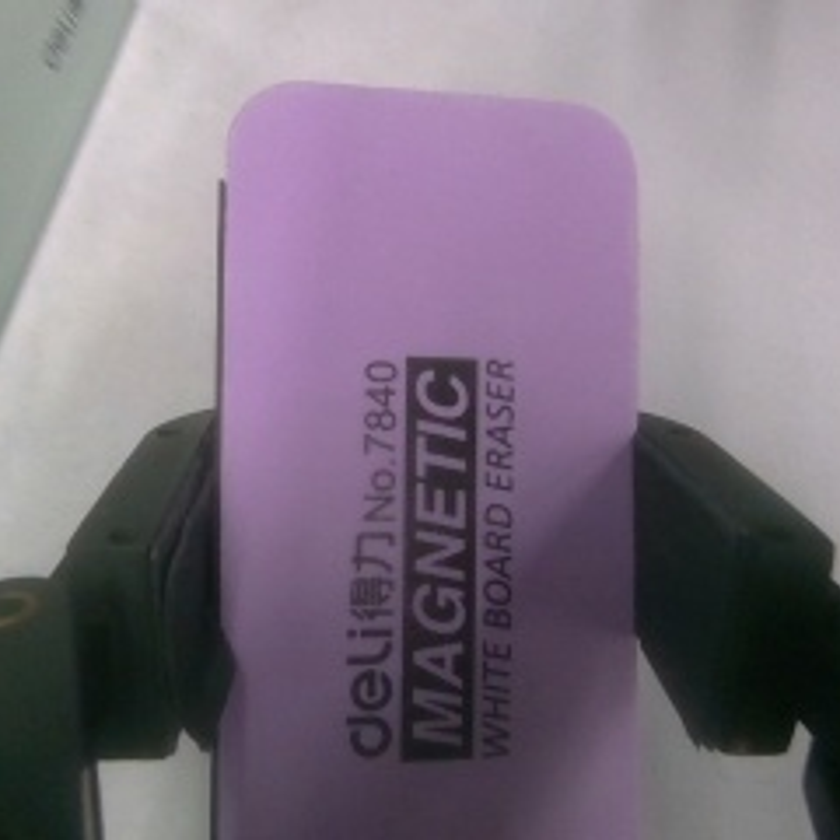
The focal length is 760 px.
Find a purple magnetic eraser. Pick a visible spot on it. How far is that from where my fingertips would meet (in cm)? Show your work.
Where the fingertips would meet: at (408, 470), depth ~ 11.4 cm
Purple magnetic eraser: at (428, 369), depth ~ 8.1 cm
Ahead = object depth - fingertip depth = 8.1 - 11.4 = -3.3 cm
Right of the fingertips ~ -0.1 cm
Down from the fingertips ~ -1.3 cm
Distance = sqrt(ahead**2 + right**2 + down**2) = sqrt((-3.3)**2 + (-0.1)**2 + (-1.3)**2) = 3.5 cm
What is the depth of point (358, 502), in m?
0.079
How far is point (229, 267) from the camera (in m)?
0.081
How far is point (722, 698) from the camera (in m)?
0.070
